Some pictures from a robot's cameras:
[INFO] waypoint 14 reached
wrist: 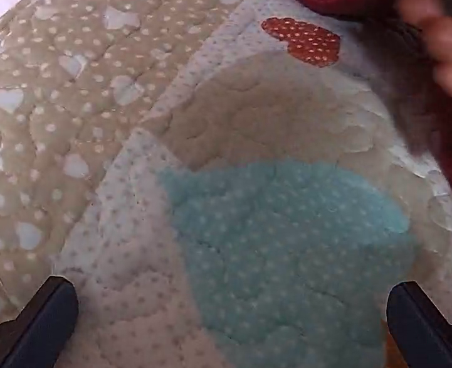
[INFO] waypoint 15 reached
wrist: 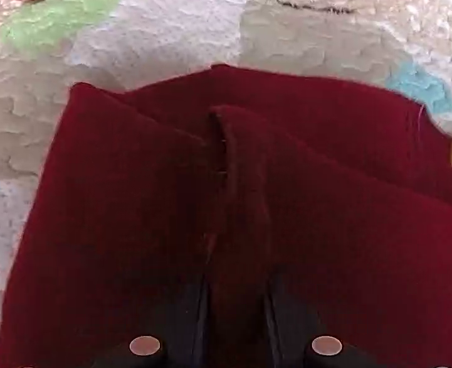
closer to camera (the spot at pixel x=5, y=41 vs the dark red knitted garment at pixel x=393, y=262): dark red knitted garment at pixel x=393, y=262
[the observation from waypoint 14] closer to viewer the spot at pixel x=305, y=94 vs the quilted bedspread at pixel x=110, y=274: quilted bedspread at pixel x=110, y=274
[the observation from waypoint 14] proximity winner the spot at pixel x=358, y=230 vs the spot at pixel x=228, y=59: spot at pixel x=358, y=230
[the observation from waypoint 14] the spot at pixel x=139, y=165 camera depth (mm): 134
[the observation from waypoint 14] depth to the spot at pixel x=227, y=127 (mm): 152
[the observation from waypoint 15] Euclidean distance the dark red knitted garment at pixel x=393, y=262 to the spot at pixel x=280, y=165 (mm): 59
